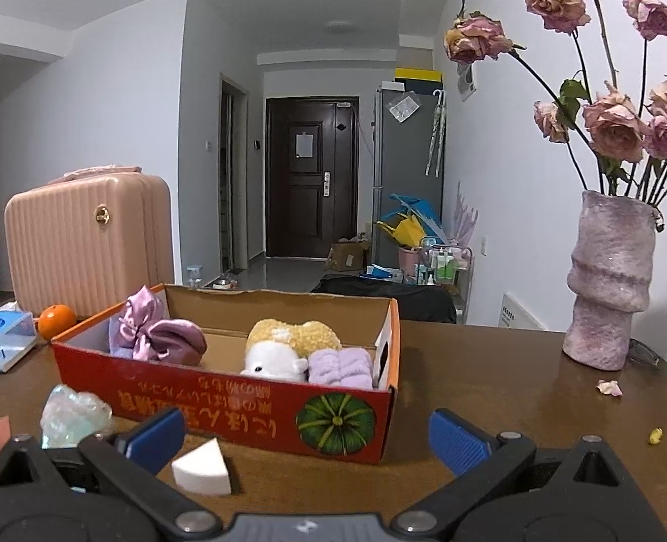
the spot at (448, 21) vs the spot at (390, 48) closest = spot at (448, 21)
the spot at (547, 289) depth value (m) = 1.06
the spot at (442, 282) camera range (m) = 1.89
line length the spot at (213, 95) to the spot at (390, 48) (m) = 2.22
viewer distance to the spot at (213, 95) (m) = 3.10
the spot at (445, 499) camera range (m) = 0.06
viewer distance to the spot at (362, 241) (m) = 4.43
